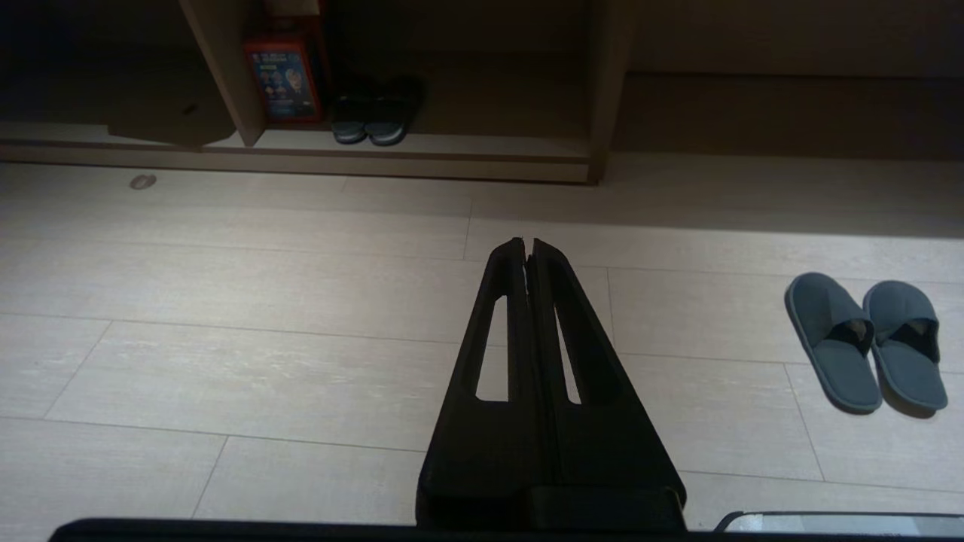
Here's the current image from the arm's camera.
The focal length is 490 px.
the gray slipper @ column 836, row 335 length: 25.8 centimetres.
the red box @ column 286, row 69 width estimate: 15.4 centimetres.
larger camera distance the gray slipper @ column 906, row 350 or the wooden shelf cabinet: The wooden shelf cabinet.
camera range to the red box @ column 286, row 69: 109.9 centimetres.
